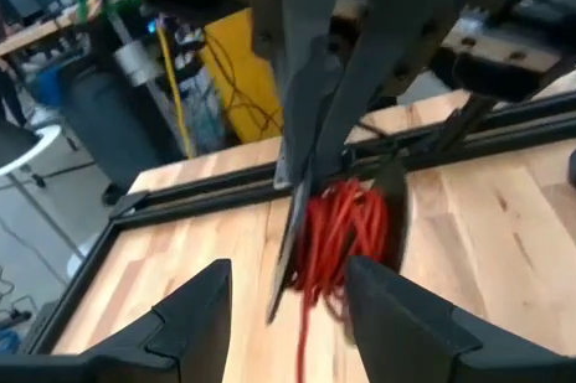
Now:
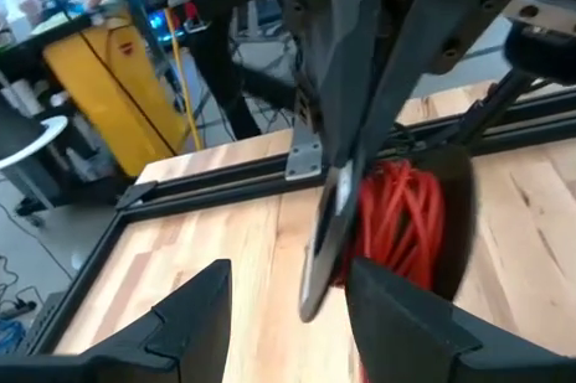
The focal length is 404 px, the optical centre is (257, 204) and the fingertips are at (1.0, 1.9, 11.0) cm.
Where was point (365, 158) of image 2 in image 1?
[312, 179]
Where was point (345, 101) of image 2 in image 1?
[297, 128]
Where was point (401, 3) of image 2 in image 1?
[356, 33]
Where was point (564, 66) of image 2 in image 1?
[505, 89]
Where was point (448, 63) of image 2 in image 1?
[401, 87]
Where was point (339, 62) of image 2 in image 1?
[292, 94]
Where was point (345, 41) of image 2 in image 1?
[298, 75]
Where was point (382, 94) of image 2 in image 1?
[331, 121]
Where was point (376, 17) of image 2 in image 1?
[326, 54]
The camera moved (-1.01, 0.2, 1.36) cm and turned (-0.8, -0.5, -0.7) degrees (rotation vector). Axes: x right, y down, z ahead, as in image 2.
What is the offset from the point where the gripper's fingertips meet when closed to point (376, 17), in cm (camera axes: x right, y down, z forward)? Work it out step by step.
Same point in image 1: (326, 54)
Lens distortion: small
Corrected for the turn = (326, 54) rotated by (0.8, 0.5, 0.7) degrees = (332, 48)
Parallax in x = 332 - 376 = -44 px
Pixels from centre = 332 - 257 = 75 px
Depth = (focal length * move right - pixels from centre * move ahead) / parallax = (404 * (-1.01) - 75 * 1.36) / (-44) = (-408.04 - 102) / (-44) = -510.04 / (-44) = 11.6 cm
Right of the camera = (x - centre x) * depth / focal length = (376 - 257) * 11.6 / 404 = 3.4 cm
Down from the camera = (y - centre y) * depth / focal length = (17 - 204) * 11.6 / 404 = -5.4 cm
From the fingertips = (right, down, depth) - fingertips = (3.4, -5.4, 11.6) - (1.0, 1.9, 11.0) = (2.4, -7.3, 0.6) cm
Is that point where the fingertips would close? no
